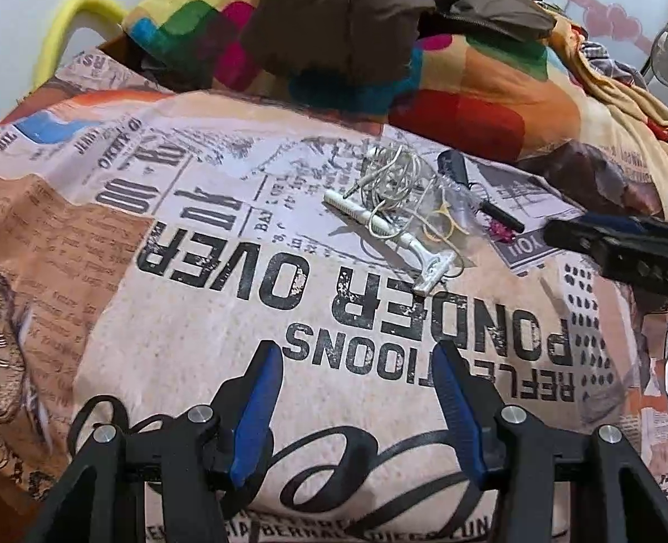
Q1. How far off is the spot at pixel (294, 196) from whoever took this picture (m)? Round it. Number only.
A1. 0.26

Q2. Depth to the spot at pixel (280, 502), please. (Unit: m) Round it. Number only.
A2. 0.15

Q3. Tell me the distance from the viewpoint to the spot at pixel (531, 274). (Unit: m) Round it. Number only.
A3. 0.25

Q4. the depth at the spot at pixel (247, 397) (m)? Round it. Number only.
A4. 0.09

